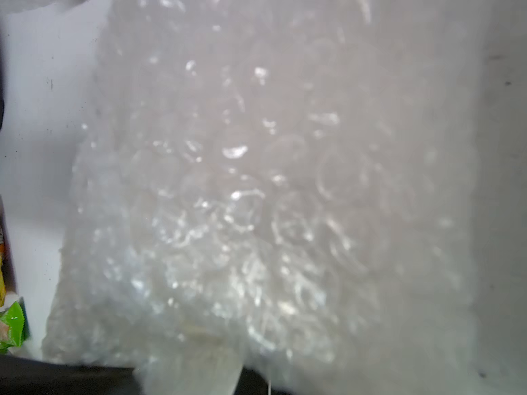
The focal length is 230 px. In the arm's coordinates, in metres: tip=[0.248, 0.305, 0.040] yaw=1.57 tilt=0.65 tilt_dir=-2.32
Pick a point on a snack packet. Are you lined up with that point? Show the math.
Snack packet: pixel (10, 320)
Going straight down, the gripper lands at: (296, 303)
Error right in the picture ≈ -0.388 m
Error up in the picture ≈ -0.101 m
Picture right, in the arm's axes = (cos(yaw), sin(yaw)) = (cos(1.57), sin(1.57)) = (0.001, 1.000)
Picture up, in the arm's axes = (-sin(yaw), cos(yaw)) = (-1.000, 0.001)
Move = error right × picture right + error up × picture up = -0.388 × (0.001, 1.000) + (-0.101) × (-1.000, 0.001) = (0.101, -0.388) m
Goal = tip + move = (0.248, 0.305) + (0.101, -0.388) = (0.349, -0.083) m
Length of the move = √(0.101² + (-0.388)²) = 0.401 m
Lined up (within 0.02 m)? 0.401 ≥ 0.02, so no
